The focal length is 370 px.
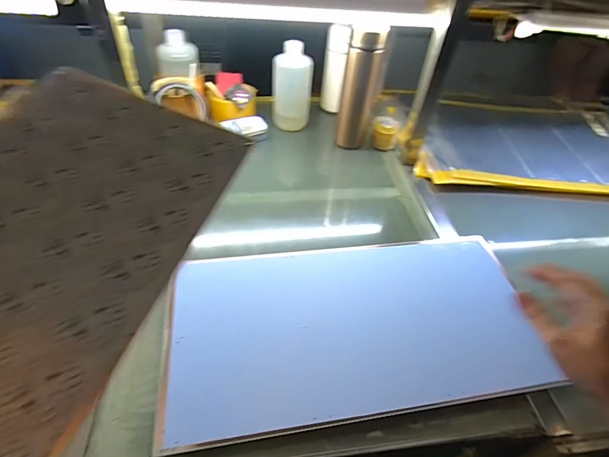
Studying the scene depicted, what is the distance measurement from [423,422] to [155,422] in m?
0.283

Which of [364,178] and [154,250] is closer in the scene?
[154,250]

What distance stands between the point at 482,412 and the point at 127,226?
1.393ft

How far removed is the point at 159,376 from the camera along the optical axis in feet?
1.333

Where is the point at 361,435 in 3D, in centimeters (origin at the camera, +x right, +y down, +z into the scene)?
(6.0, 21.9, 38.8)

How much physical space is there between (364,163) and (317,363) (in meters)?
0.494

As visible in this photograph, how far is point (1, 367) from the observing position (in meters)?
0.253

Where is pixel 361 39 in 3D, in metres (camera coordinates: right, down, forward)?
(0.097, -0.324, 0.629)

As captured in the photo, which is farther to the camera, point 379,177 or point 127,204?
point 379,177

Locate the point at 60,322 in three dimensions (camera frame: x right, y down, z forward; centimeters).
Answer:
(-18.3, 7.0, 27.5)

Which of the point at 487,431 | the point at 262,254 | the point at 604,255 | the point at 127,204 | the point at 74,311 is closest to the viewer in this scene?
the point at 74,311

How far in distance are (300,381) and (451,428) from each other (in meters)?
0.171

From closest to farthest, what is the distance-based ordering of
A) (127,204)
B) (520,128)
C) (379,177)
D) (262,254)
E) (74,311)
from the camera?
1. (74,311)
2. (127,204)
3. (262,254)
4. (379,177)
5. (520,128)

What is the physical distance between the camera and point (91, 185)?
0.348 meters

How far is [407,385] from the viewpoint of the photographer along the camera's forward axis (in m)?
0.429

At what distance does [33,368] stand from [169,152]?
22.7 centimetres

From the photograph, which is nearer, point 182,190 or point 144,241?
point 144,241

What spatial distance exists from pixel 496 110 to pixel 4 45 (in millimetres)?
1660

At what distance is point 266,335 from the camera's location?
463 mm

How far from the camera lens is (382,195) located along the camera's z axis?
69.0cm

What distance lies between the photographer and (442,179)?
2.320 feet

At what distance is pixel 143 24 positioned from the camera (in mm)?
732

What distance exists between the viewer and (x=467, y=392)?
42.0 centimetres
